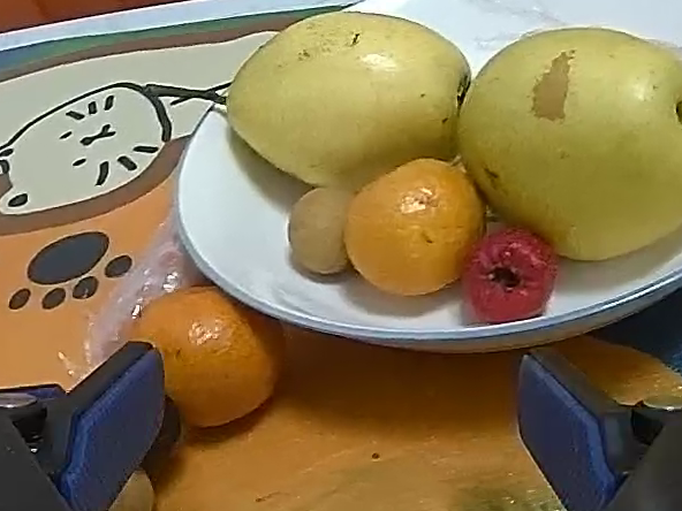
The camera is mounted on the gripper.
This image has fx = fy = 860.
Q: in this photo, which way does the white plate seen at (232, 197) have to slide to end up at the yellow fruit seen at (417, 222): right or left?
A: right
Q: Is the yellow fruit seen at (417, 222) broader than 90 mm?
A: no
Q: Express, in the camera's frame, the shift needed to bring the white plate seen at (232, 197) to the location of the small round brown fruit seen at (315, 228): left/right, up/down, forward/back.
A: 28 mm right, 8 mm down, 26 mm back
